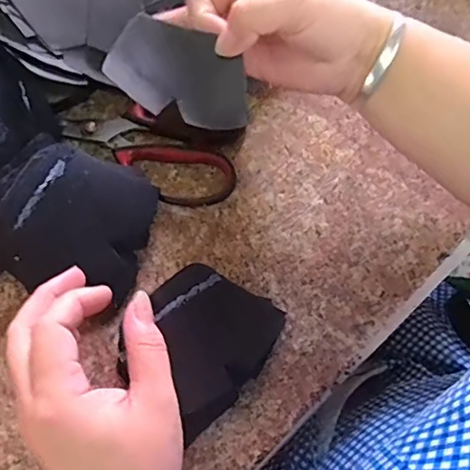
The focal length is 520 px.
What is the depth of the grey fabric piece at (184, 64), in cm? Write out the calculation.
Opposite edges: (106, 55), (249, 104)
True size ≈ 9.0 cm
Size in pixels = √((249 − 106)² + (104 − 55)²) = 151 px
Distance = focal length × true size / size in pixels = 520 × 9.0 / 151 = 31.0 cm
